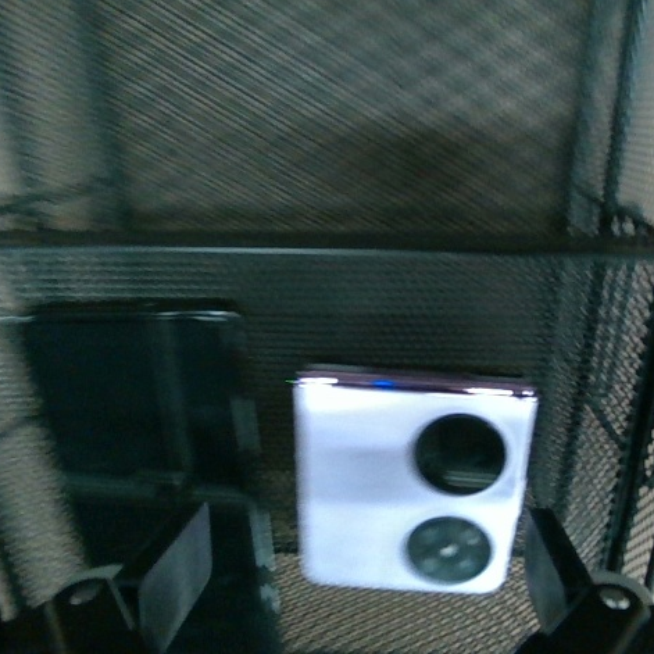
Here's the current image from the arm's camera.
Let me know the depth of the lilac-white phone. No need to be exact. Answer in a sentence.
Judging by eye, the lilac-white phone is 18 cm from the camera.
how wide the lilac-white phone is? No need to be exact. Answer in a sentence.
The width across the lilac-white phone works out to 8 cm.
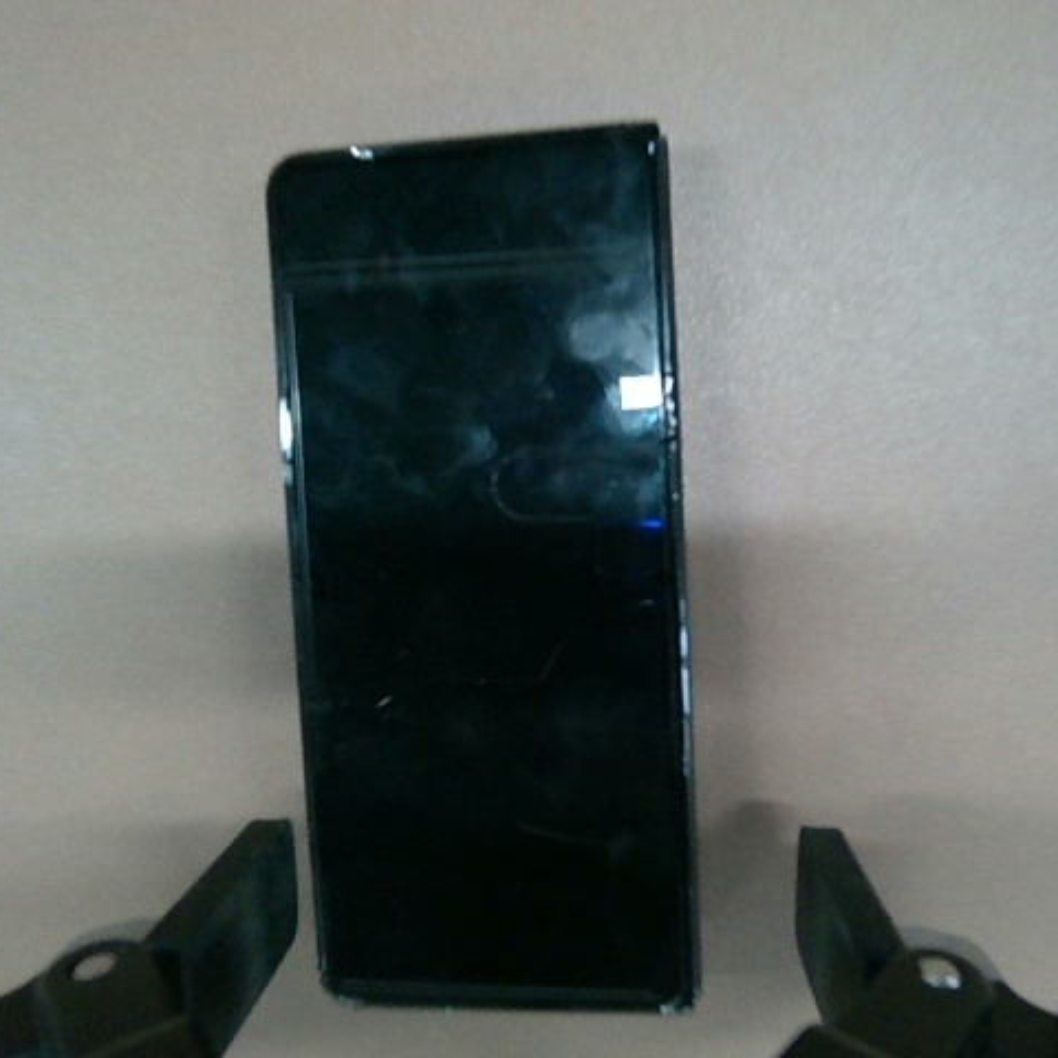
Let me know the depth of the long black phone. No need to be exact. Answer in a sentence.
Judging by eye, the long black phone is 13 cm from the camera.
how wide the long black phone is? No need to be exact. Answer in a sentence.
The width across the long black phone works out to 6 cm.
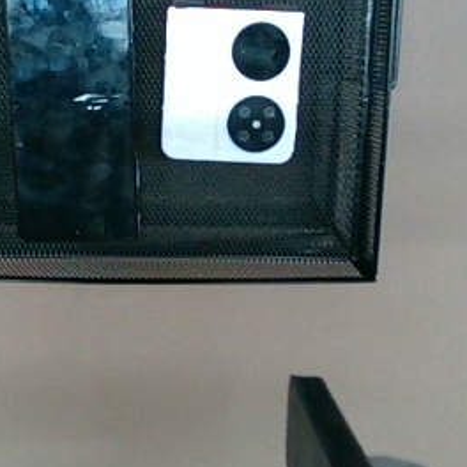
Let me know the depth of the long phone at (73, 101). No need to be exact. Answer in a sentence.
Judging by eye, the long phone at (73, 101) is 39 cm from the camera.
